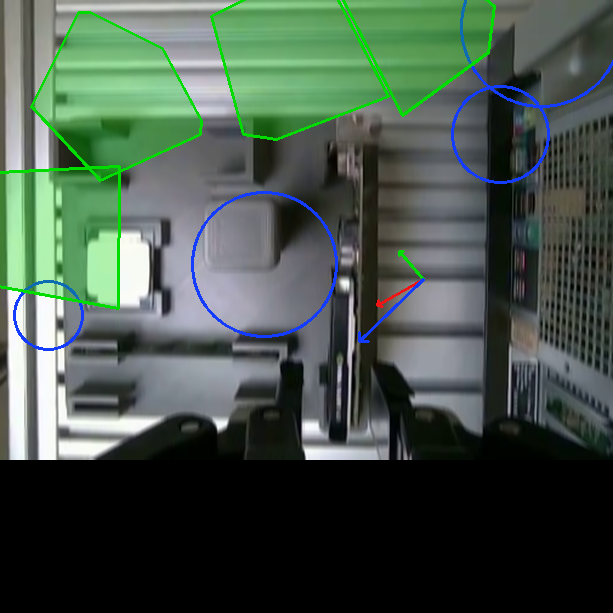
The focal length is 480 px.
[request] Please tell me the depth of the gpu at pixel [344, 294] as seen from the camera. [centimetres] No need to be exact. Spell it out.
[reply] Twenty-five centimetres.
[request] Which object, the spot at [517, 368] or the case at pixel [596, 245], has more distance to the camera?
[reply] The spot at [517, 368].
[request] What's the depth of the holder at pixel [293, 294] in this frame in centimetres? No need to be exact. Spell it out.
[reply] Thirty-three centimetres.
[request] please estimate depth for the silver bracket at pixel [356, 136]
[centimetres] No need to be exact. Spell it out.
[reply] Twenty centimetres.
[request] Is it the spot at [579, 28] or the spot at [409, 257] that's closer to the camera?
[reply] The spot at [579, 28].
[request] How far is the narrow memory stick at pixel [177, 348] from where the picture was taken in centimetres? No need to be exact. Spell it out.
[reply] Thirty-two centimetres.
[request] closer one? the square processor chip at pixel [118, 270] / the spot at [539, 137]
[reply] The spot at [539, 137].
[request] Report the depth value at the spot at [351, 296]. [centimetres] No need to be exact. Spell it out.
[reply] Twenty-five centimetres.
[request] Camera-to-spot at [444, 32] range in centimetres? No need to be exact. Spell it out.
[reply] Thirty-two centimetres.
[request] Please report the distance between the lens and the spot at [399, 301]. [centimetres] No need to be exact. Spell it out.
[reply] Thirty-three centimetres.
